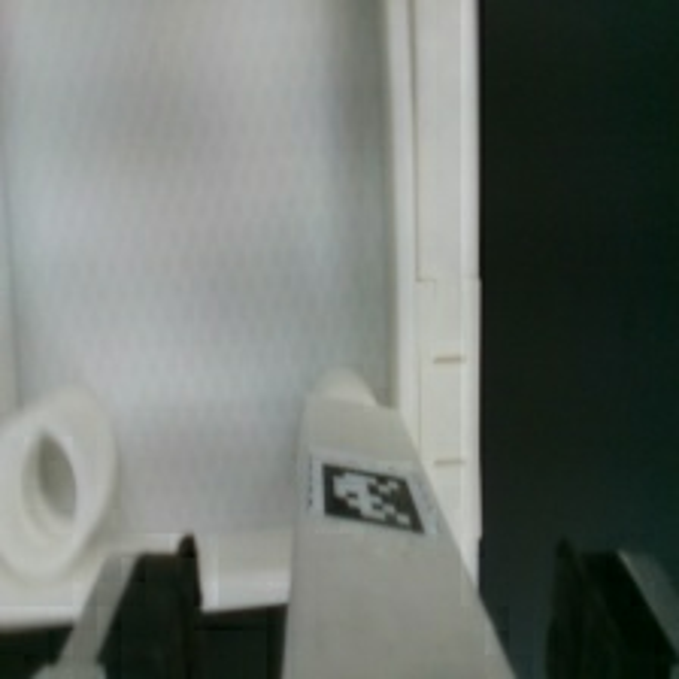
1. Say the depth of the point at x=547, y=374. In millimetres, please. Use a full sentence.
Looking through the camera, the point at x=547, y=374 is about 195 millimetres away.
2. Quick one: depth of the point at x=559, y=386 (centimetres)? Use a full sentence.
From the lens, the point at x=559, y=386 is about 19.5 centimetres away.
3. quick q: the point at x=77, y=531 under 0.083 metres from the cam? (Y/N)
N.
